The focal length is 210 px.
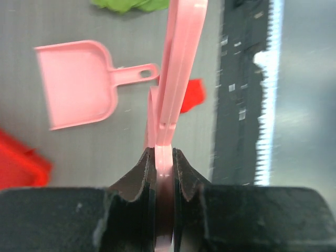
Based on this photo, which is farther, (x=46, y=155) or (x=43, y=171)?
(x=46, y=155)

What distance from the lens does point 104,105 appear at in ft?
1.242

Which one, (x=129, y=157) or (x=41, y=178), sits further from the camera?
(x=129, y=157)

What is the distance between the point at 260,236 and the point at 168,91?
0.066m

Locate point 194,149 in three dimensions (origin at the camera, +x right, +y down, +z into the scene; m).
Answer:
(0.051, 0.044, 0.413)

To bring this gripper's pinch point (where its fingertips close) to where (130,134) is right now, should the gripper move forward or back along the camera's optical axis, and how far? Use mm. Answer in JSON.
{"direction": "forward", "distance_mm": 242}

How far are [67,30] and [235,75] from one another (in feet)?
1.078

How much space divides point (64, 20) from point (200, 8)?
0.391 m

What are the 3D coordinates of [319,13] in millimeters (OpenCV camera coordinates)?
(328, -247, 443)

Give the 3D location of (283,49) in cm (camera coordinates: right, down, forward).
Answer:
(24.5, -16.6, 43.4)

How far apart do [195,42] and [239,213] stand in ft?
0.183

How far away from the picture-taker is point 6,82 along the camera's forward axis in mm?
352

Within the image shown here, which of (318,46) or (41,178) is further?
(318,46)

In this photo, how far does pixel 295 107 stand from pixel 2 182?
1.928ft

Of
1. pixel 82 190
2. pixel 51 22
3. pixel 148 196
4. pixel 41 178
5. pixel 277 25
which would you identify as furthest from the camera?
pixel 277 25

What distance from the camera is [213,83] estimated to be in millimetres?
414

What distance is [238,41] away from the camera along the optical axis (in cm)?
41.4

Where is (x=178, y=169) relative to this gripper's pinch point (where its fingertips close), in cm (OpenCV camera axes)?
(0.8, 0.3, -4.7)

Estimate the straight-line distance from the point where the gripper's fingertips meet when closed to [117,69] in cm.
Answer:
24.8

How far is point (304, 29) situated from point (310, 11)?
4.1cm

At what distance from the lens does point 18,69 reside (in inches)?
13.95

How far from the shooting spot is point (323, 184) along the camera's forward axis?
1.523 feet

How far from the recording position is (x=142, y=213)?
0.065 meters

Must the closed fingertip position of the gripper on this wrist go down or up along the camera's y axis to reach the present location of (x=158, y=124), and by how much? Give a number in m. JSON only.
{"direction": "up", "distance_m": 0.019}

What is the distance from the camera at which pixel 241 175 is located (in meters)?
0.428

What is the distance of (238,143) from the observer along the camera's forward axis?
1.398ft

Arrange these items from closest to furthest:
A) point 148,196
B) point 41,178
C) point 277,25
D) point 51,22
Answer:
point 148,196 < point 41,178 < point 51,22 < point 277,25
